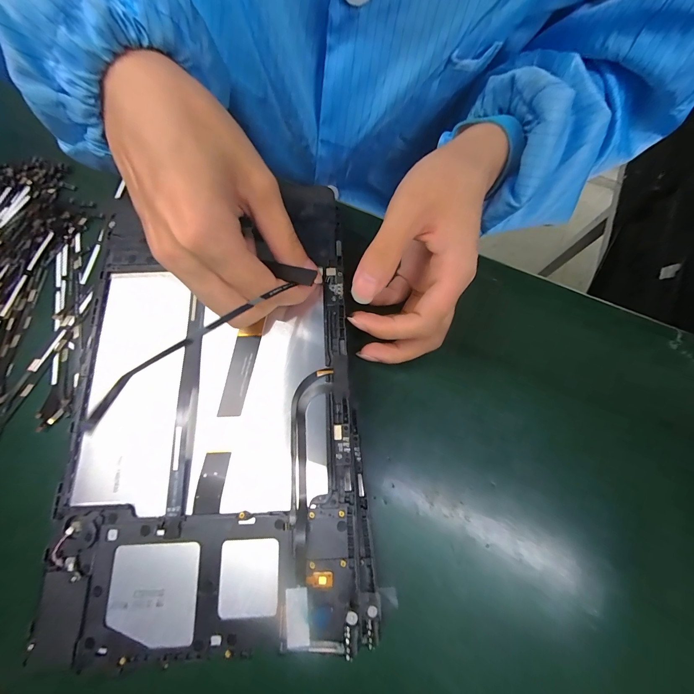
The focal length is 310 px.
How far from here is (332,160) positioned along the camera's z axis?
262 mm

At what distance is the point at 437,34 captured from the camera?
0.604 feet

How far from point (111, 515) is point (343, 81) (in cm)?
29.2

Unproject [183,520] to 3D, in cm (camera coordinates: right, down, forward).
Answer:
(-8.1, 8.6, 15.4)

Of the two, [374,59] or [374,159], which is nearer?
[374,59]

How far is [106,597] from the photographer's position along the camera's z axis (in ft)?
0.48

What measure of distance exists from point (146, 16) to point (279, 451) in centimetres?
19.7

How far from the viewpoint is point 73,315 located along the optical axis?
0.22m

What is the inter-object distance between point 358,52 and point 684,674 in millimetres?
483

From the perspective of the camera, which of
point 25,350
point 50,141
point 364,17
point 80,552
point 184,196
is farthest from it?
point 50,141

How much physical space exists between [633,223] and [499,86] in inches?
14.93

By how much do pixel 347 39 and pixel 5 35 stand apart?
167 millimetres

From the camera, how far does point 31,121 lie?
0.58 m

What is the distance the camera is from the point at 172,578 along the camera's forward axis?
14.9cm

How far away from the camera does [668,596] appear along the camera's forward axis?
0.25 metres

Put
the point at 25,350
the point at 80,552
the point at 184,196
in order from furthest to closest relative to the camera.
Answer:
the point at 25,350
the point at 80,552
the point at 184,196

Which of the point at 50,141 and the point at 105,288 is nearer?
the point at 105,288

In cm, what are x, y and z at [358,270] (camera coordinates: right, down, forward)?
(0.6, -4.3, 17.5)

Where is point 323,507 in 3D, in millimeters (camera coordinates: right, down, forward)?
(-12, 80, 156)

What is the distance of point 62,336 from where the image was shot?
0.707 ft

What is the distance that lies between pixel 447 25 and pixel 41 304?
318 mm

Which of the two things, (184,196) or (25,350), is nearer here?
(184,196)

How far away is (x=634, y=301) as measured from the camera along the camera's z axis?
0.36 m
